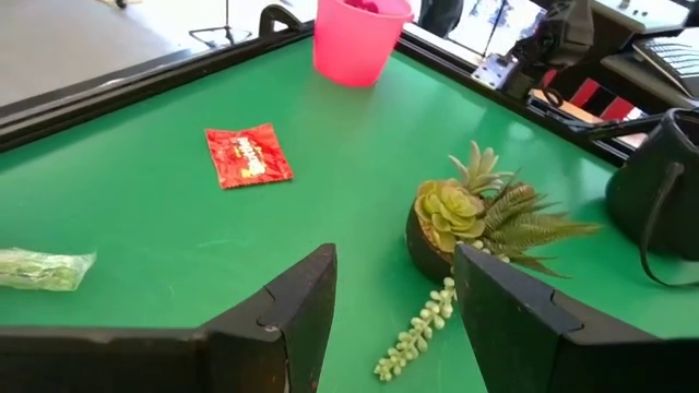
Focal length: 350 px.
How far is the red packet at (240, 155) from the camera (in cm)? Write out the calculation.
True span ~ 7.4 cm
Opposite edges: (213, 159), (281, 150)
Apparent span = sqrt((281 - 213)**2 + (159 - 150)**2) = 69 px
Distance = focal length * true span / apparent span = 350 * 7.4 / 69 = 37.5 cm
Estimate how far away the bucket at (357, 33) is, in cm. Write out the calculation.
True span ~ 12.0 cm
Opposite edges: (314, 43), (394, 43)
Apparent span = 394 - 314 = 80 px
Distance = focal length * true span / apparent span = 350 * 12.0 / 80 = 52.5 cm
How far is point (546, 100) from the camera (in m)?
0.661
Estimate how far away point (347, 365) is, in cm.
26.6
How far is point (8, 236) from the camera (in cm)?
26.4
